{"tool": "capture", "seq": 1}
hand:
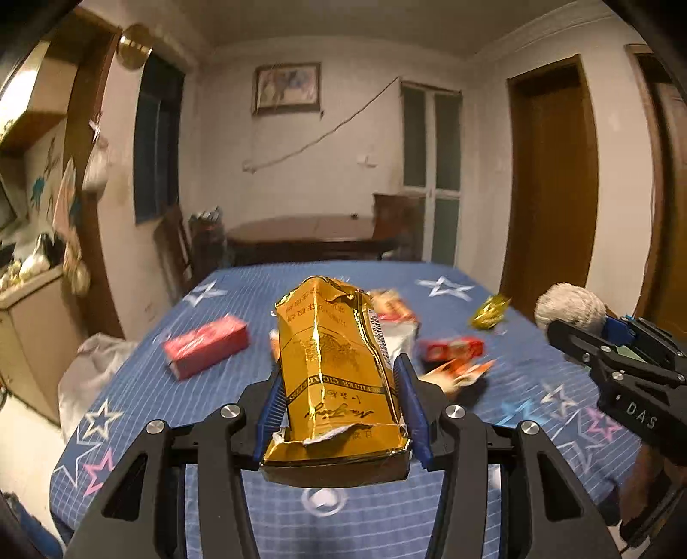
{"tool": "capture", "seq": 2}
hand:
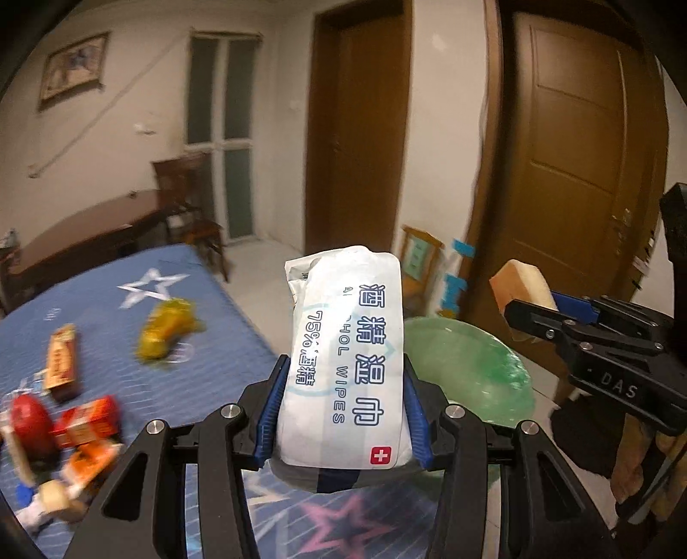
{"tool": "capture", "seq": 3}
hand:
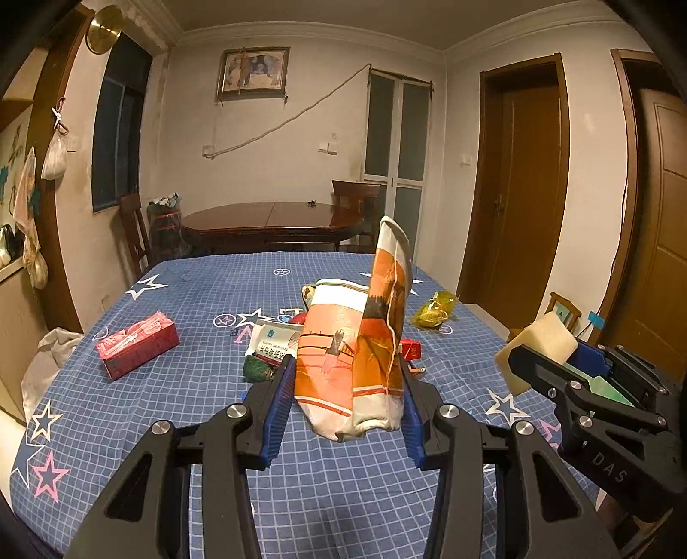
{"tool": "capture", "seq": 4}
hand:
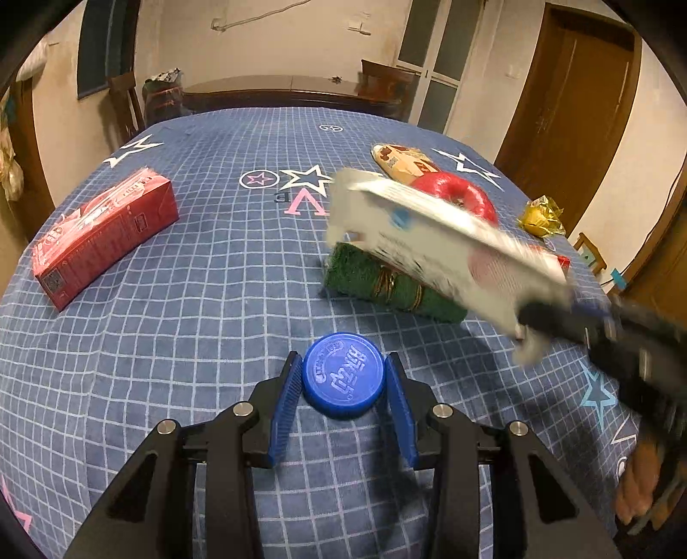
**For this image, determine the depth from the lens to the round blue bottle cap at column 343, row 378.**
Close to 11.0 cm.

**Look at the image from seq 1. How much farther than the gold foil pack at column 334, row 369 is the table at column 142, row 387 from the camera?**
About 17.8 cm.

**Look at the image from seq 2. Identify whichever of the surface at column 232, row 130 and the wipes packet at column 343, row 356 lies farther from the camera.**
The surface at column 232, row 130 is farther.

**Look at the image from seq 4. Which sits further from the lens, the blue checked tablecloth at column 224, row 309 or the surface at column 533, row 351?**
The blue checked tablecloth at column 224, row 309, by depth.

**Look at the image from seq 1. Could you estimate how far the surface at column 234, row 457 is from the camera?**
About 5.9 cm from the camera.

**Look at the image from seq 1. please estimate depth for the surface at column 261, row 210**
Its depth is about 215.8 cm.

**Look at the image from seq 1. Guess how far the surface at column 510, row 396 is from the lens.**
Roughly 27.3 cm.

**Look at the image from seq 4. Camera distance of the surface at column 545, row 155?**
The camera is 128.0 cm from the surface at column 545, row 155.

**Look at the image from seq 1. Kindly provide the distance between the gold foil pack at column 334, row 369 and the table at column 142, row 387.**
Just about 34.3 cm.

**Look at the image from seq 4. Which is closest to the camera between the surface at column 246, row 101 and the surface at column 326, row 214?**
Should be the surface at column 326, row 214.

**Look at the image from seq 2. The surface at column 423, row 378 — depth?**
40.4 cm or so.

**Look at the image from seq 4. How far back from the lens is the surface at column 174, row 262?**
Roughly 15.1 cm.

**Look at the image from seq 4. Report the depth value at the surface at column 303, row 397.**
Its depth is about 11.5 cm.

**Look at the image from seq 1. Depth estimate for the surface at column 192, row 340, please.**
The depth is 32.8 cm.

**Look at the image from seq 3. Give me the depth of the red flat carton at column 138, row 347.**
I'd estimate 27.5 cm.

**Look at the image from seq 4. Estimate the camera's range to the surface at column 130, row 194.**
Approximately 13.8 cm.

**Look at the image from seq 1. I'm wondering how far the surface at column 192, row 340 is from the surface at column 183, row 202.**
It comes to 221.9 cm.

